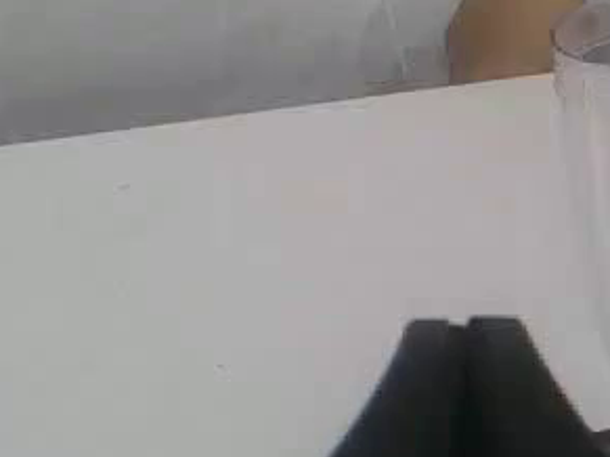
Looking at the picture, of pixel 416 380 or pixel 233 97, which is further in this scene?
pixel 233 97

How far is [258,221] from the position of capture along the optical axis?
2.067ft

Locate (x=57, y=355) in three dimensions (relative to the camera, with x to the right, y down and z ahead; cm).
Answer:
(-12.0, 6.1, 54.8)

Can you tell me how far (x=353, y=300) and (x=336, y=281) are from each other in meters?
0.021

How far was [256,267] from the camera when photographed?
0.582 m

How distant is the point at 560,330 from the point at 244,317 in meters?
0.162

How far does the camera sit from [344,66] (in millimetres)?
821

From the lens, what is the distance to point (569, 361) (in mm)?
446

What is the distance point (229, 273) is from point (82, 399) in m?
0.107

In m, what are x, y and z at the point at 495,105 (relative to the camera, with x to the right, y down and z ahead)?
(0.133, -0.085, 0.710)

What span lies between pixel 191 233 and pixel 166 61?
251 mm

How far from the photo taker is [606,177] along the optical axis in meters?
0.361

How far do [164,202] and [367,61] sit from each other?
0.223 meters

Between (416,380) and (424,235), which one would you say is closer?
(416,380)

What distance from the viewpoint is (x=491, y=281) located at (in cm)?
51.4

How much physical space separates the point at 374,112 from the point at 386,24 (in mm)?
91

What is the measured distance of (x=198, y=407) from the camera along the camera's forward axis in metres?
0.482

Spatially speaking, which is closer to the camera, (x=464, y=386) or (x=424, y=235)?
(x=464, y=386)

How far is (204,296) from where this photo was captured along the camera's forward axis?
1.861ft

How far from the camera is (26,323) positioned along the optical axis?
585mm

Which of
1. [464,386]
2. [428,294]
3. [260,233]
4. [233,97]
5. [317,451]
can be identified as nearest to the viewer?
[464,386]

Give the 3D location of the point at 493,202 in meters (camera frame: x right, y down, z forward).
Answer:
(0.108, -0.014, 0.587)

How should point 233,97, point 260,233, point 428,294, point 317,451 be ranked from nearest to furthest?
1. point 317,451
2. point 428,294
3. point 260,233
4. point 233,97
